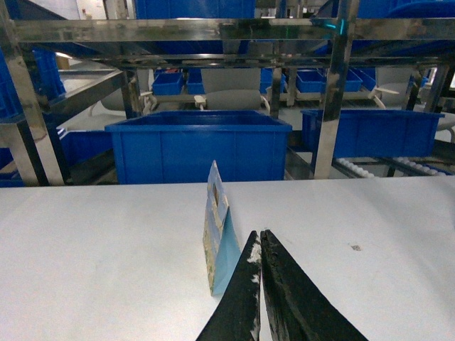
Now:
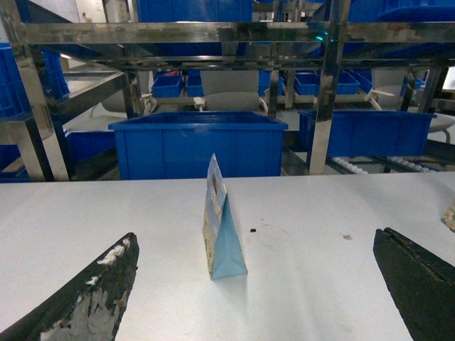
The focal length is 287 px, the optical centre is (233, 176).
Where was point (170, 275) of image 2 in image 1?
[168, 290]
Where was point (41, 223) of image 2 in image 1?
[33, 231]
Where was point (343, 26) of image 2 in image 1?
[351, 23]
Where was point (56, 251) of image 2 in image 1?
[48, 263]
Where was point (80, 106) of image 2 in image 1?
[77, 106]
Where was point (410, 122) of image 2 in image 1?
[417, 122]
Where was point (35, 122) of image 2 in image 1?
[27, 124]
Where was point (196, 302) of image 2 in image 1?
[196, 321]
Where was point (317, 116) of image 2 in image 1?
[323, 117]
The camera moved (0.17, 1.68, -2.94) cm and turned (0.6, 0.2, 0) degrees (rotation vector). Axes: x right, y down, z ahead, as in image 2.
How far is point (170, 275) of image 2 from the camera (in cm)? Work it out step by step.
In image 1: (168, 290)
Lens distortion: small
With the camera's turn undone = (168, 290) rotated by (-0.6, -0.2, 0) degrees = (167, 294)
Shift in y = 294 − 275 = 19 px
Pixels from centre = 294 − 176 = 118 px
Depth = (focal length × move down − pixels from centre × move ahead) ÷ shift = (287 × 1.68 − 118 × (-2.94)) ÷ 19 = (482.16 − (-346.92)) ÷ 19 = 829.08 ÷ 19 = 43.6 cm
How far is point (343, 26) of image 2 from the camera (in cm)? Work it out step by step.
In image 1: (351, 23)
Lens distortion: small
With the camera's turn undone = (351, 23) rotated by (-0.6, -0.2, 0) degrees = (349, 27)
Shift in x = 349 − 343 = 6 px, too small to triangulate
Depth by eye ≈ 58.0 cm
